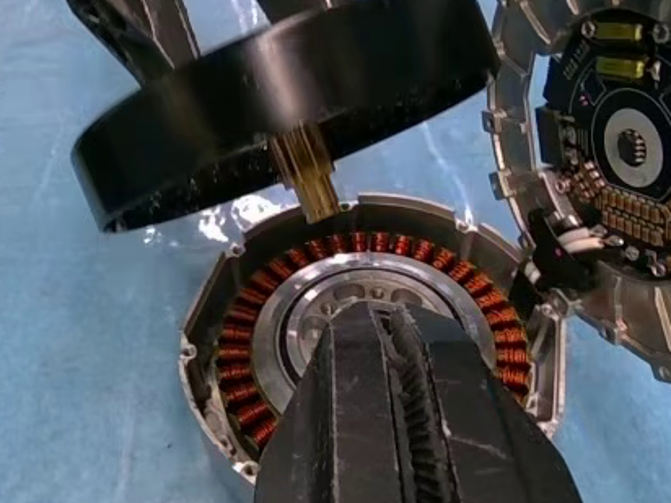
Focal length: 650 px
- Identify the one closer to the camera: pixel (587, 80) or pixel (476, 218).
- Pixel (587, 80).
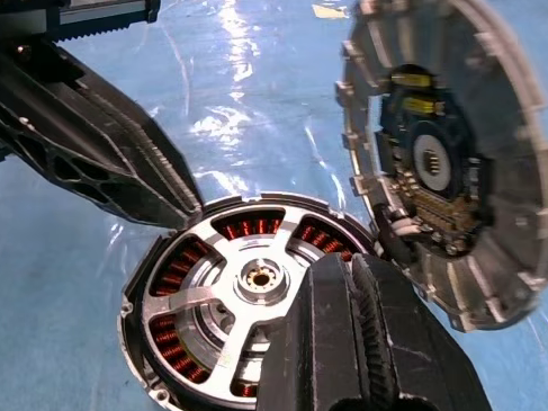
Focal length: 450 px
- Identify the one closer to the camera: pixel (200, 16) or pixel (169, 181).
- Pixel (169, 181).
